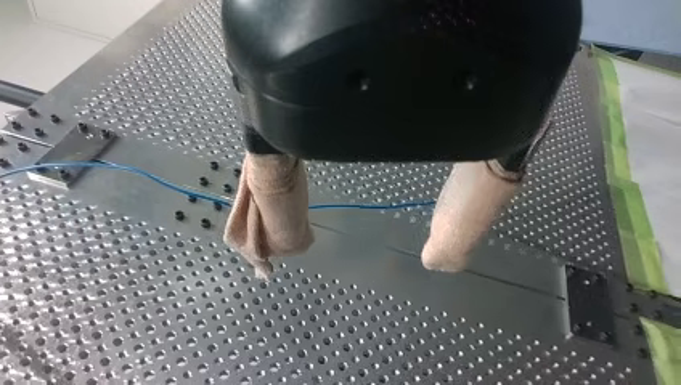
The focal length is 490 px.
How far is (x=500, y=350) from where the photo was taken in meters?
0.501

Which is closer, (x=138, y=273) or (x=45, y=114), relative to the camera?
(x=138, y=273)

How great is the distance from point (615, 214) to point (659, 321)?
6.66 inches

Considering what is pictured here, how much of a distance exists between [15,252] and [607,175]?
2.528 ft

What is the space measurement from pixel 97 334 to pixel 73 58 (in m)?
1.666

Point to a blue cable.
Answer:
[161, 180]

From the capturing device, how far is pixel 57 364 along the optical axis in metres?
0.415

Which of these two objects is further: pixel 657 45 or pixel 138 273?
pixel 657 45

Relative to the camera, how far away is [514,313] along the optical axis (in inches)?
21.09

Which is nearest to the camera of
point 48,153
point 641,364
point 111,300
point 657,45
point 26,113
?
point 111,300

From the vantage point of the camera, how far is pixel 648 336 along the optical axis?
0.545 meters

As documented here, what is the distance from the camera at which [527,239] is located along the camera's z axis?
617 mm

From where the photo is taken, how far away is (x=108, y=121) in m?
0.632

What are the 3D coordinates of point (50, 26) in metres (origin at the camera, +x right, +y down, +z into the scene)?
(-1.140, -0.701, 1.883)

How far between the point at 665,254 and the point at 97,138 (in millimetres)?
741

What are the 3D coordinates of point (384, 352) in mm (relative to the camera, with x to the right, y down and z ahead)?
(38, 141, 476)

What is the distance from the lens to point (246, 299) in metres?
0.489

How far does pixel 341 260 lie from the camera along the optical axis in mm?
543
